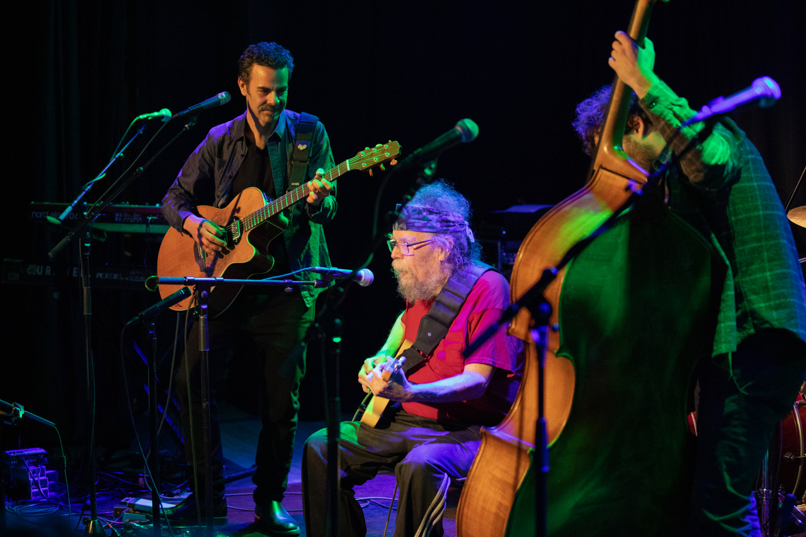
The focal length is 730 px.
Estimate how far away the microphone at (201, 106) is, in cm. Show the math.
Opposite edges: (171, 119), (228, 92)
Physical size across the line of sight ≈ 31.0 cm
Size in pixels = √((228 − 171)² + (119 − 92)²) = 63 px
Depth = focal length × physical size / size in pixels = 730 × 31.0 / 63 = 359.2 cm
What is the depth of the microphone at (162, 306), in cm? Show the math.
Opposite edges: (126, 327), (190, 289)
Physical size across the line of sight ≈ 31.6 cm
Size in pixels = √((190 − 126)² + (327 − 289)²) = 74 px
Depth = focal length × physical size / size in pixels = 730 × 31.6 / 74 = 311.7 cm
